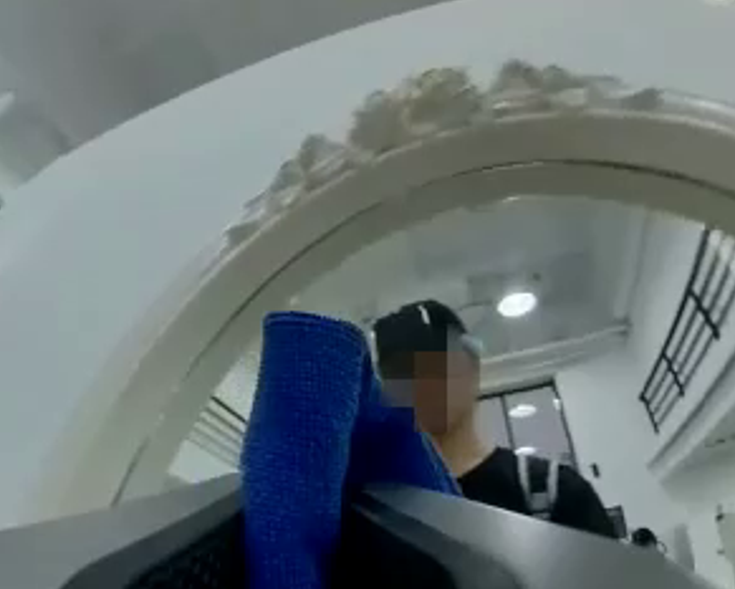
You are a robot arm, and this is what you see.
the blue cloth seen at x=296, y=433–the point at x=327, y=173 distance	8.9 in
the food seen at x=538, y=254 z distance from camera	not in frame
